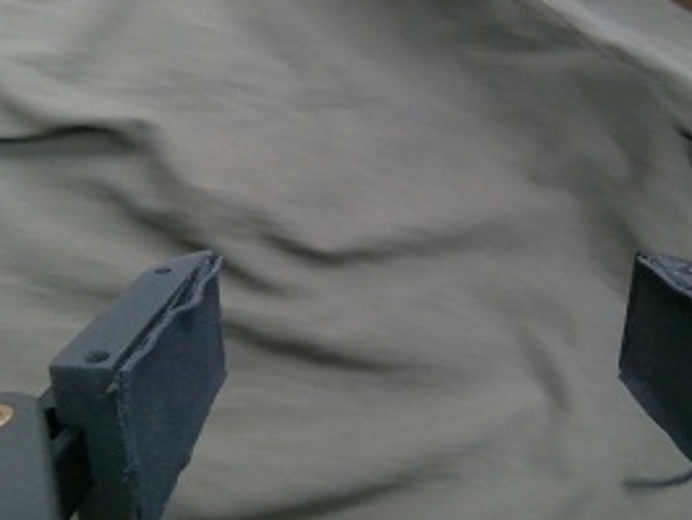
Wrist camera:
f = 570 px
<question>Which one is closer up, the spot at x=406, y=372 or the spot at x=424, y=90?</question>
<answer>spot at x=406, y=372</answer>
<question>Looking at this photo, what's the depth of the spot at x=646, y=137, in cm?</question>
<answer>24.5</answer>
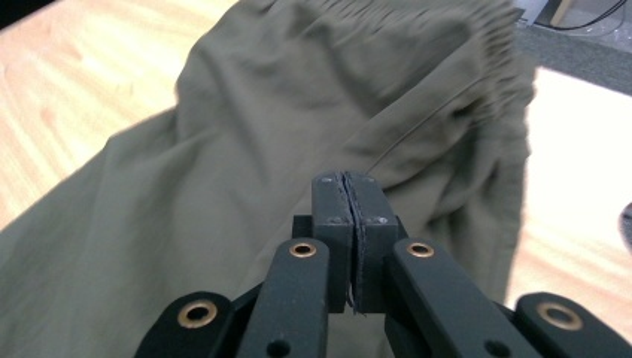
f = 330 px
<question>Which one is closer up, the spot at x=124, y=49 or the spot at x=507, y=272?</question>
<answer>spot at x=507, y=272</answer>
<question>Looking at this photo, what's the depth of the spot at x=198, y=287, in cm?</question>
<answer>16.5</answer>
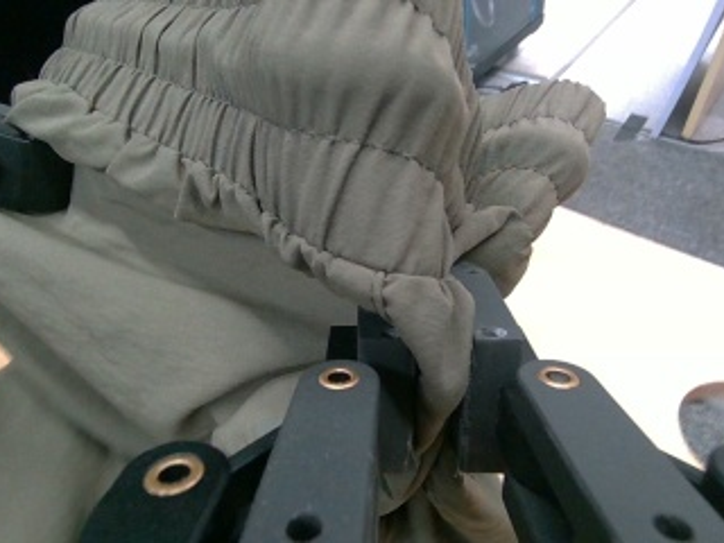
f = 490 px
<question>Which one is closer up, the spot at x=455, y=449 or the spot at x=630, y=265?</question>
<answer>spot at x=455, y=449</answer>
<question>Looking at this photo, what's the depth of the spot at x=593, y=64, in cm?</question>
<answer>156.8</answer>
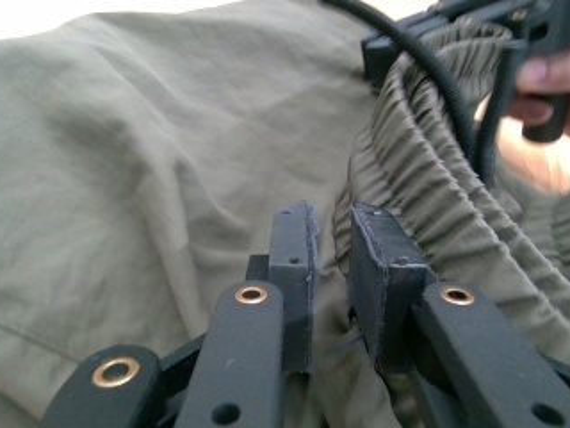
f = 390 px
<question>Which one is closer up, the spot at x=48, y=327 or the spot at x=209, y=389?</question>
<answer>spot at x=209, y=389</answer>
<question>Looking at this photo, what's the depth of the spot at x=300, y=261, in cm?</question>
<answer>7.8</answer>
